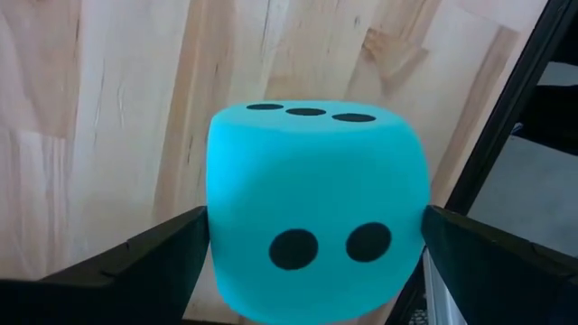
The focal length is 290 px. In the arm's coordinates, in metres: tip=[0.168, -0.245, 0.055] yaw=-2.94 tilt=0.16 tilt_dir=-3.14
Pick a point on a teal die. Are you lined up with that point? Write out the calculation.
Teal die: at (315, 203)
Where the gripper would land: (318, 215)
Gap right in the image ≈ -0.004 m
Gap up in the image ≈ 0.010 m
Image right, in the arm's axes = (cos(yaw), sin(yaw)) = (cos(-2.94), sin(-2.94)) = (-0.980, -0.200)
Image up, in the arm's axes = (-sin(yaw), cos(yaw)) = (0.200, -0.980)
Move = gap right * image right + gap up * image up = -0.004 * (-0.980, -0.200) + 0.010 * (0.200, -0.980) = (0.006, -0.009) m
New position = tip + move = (0.168, -0.245) + (0.006, -0.009) = (0.174, -0.254) m
Distance to move = sqrt(0.006^2 + (-0.009)^2) = 0.011 m
Lined up (within 0.02 m)? 0.011 < 0.02, so yes
